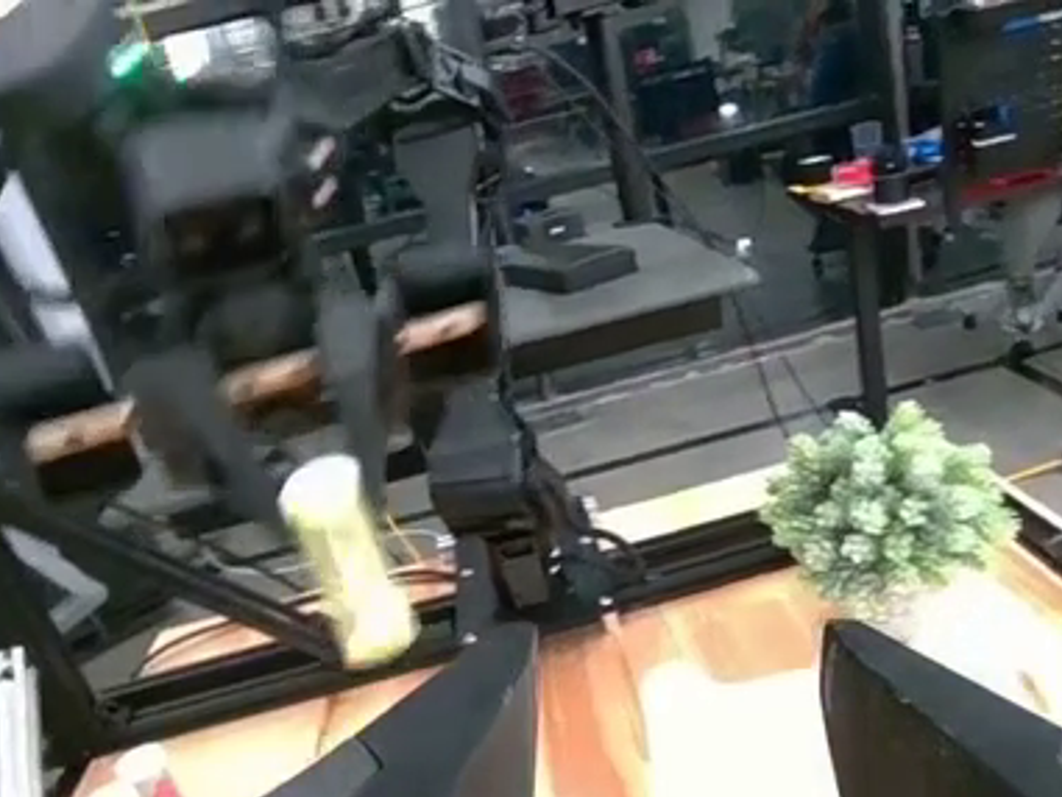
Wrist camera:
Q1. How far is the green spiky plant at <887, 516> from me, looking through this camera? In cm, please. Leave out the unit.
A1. 54.0

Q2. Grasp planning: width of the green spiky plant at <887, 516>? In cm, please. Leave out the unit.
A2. 14.0

